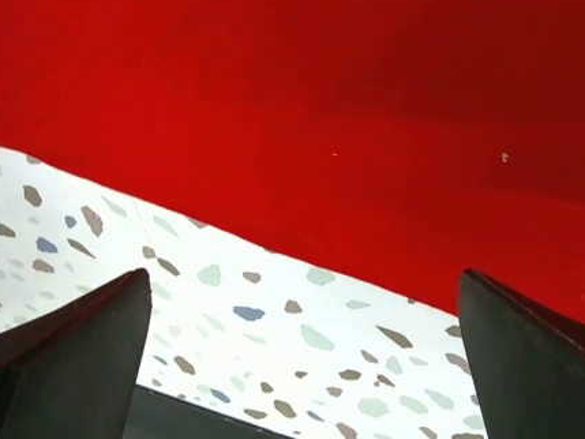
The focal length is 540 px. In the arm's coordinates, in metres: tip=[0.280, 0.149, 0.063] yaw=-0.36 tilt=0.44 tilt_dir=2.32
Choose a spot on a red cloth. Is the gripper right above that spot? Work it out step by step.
Red cloth: pixel (404, 86)
Going straight down, the gripper lands at: (364, 178)
Gap right in the image ~ 0.011 m
Gap up in the image ~ 0.037 m
Image right, in the arm's axes = (cos(yaw), sin(yaw)) = (cos(-0.36), sin(-0.36)) = (0.936, -0.352)
Image up, in the arm's axes = (-sin(yaw), cos(yaw)) = (0.352, 0.936)
Move = gap right * image right + gap up * image up = 0.011 * (0.936, -0.352) + 0.037 * (0.352, 0.936) = (0.023, 0.031) m
Goal = tip + move = (0.280, 0.149) + (0.023, 0.031) = (0.303, 0.180) m
Distance to move = sqrt(0.023**2 + 0.031**2) = 0.039 m
Lined up (within 0.02 m)? 0.039 >= 0.02, so no
